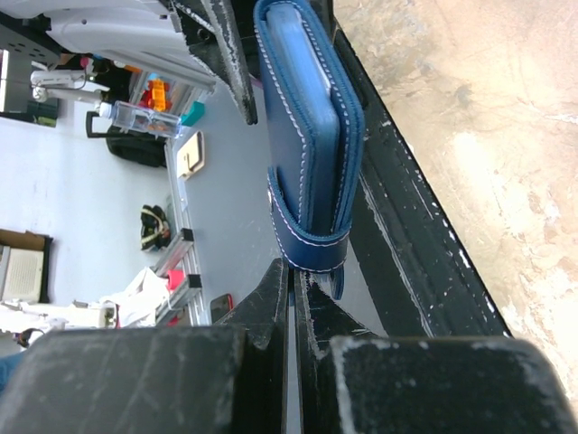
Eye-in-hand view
please estimate depth for the spot at pixel (490, 188)
[inches] Round it. Write numbers in words.
Answer: Twelve inches
From where this photo was taken, how far away is the spot at pixel (405, 144) (inches)? Round it. Write numbers in words.
Answer: Fifteen inches
Estimate the camera's range to the spot at pixel (328, 100). [inches] Round it. Write numbers in words.
Answer: Three inches
